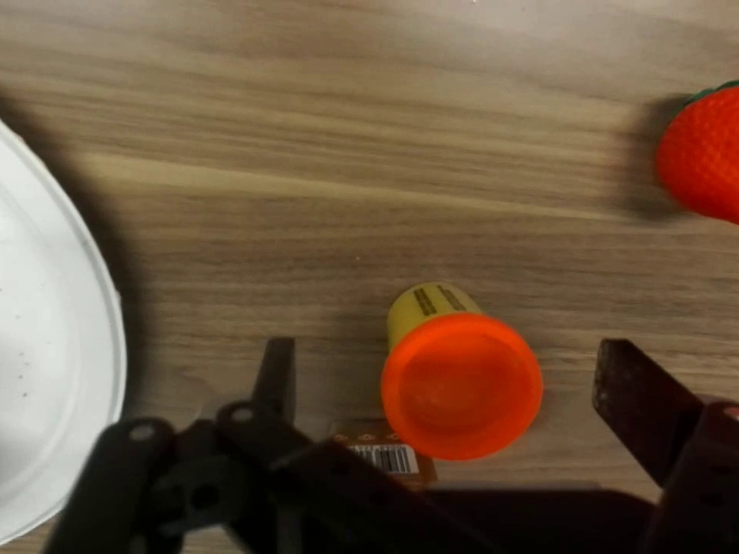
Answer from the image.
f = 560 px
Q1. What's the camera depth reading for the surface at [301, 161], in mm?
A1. 207

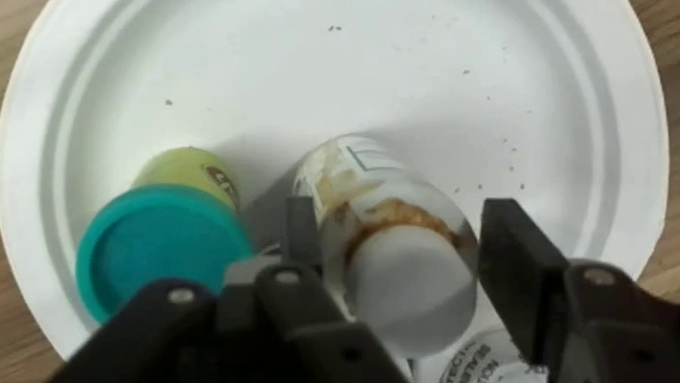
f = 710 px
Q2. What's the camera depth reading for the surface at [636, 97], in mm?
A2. 233

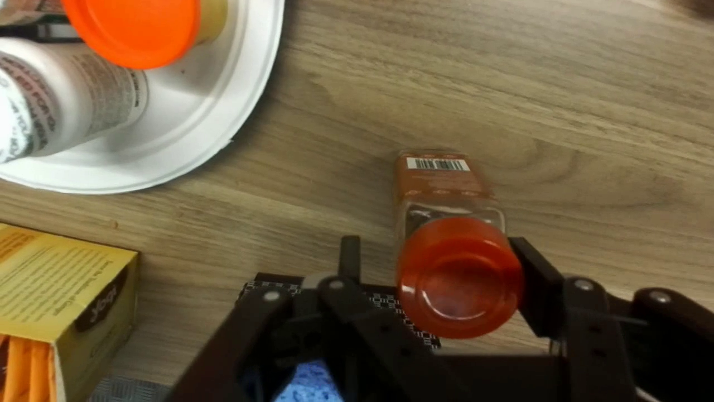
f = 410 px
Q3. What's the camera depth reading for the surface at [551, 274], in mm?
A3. 132

